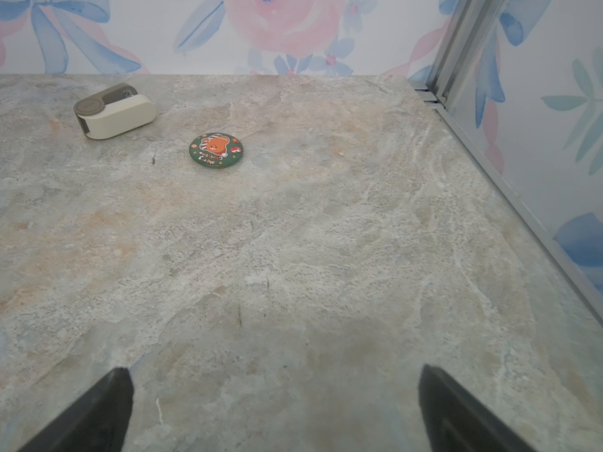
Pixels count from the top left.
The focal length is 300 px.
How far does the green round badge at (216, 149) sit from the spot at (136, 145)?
I get 7.8cm.
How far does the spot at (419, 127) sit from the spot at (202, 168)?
I get 24.2cm.
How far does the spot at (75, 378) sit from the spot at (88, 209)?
I get 11.9cm.
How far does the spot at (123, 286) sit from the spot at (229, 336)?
I get 7.7cm.
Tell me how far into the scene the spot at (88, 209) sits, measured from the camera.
Around 22.2cm.
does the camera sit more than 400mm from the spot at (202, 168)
Nope.
